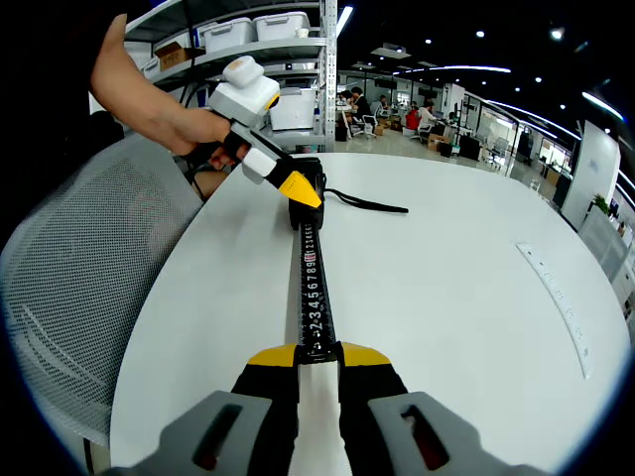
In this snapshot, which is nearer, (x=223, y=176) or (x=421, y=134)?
(x=223, y=176)

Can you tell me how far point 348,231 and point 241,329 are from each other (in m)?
0.184

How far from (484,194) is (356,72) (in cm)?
599.1

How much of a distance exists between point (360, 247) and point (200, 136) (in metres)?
0.233

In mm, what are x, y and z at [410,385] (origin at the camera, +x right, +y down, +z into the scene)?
(71, 112, 130)

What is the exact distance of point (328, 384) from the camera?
13.5 cm

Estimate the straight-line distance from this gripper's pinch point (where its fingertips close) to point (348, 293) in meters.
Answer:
0.084

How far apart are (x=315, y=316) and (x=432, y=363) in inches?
4.48

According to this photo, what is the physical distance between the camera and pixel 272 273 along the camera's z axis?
224mm

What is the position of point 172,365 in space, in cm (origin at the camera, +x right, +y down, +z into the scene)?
(-13.6, 10.9, 13.1)

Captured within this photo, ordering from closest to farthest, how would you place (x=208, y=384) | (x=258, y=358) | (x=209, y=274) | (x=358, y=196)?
(x=258, y=358) < (x=208, y=384) < (x=209, y=274) < (x=358, y=196)

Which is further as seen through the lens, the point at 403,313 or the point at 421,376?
the point at 403,313

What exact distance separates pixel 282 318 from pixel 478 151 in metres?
5.522

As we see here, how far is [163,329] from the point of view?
0.517 ft

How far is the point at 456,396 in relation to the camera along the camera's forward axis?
0.113 metres

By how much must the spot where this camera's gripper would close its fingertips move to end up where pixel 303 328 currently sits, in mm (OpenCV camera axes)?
(-16, -8, 2)

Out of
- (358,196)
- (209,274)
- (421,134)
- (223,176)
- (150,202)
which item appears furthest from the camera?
(421,134)

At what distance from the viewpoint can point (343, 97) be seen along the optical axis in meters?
3.520

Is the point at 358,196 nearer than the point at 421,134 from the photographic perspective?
Yes

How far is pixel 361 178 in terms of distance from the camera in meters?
0.432

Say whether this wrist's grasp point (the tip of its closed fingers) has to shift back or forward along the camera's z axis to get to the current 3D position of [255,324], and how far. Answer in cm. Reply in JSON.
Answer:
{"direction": "forward", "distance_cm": 5.0}

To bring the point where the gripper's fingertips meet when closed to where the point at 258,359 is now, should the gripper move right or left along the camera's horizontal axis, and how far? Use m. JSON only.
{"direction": "left", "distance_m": 0.033}

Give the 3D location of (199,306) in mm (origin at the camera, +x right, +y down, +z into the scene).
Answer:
(-126, 64, 185)

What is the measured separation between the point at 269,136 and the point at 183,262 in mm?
1016

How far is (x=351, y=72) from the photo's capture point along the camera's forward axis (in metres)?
4.245

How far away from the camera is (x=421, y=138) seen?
13.098 feet

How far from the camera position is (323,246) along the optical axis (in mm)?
259
